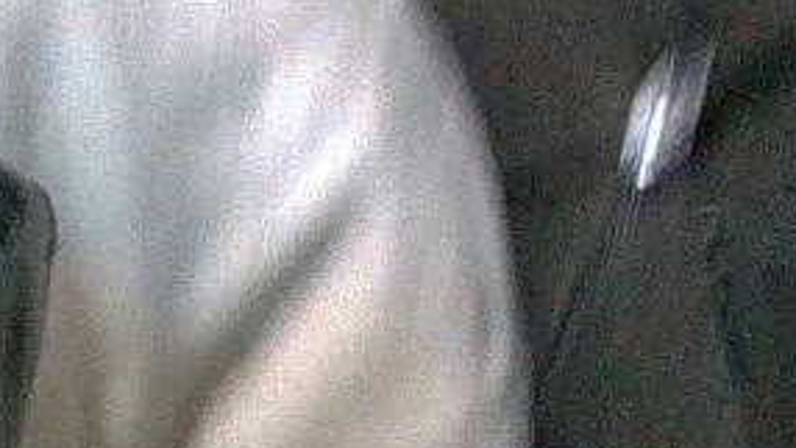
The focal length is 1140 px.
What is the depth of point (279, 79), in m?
0.158
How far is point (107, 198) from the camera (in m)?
0.132
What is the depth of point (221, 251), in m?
0.143
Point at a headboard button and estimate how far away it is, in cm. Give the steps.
Pixel: (661, 112)
Edge pixels: (642, 189), (684, 48)
Size in pixels = sqrt((684 - 642)**2 + (189 - 48)**2) = 147 px
Actual size ~ 2.6 cm
Depth = focal length * actual size / size in pixels = 1140 * 2.6 / 147 = 20.2 cm
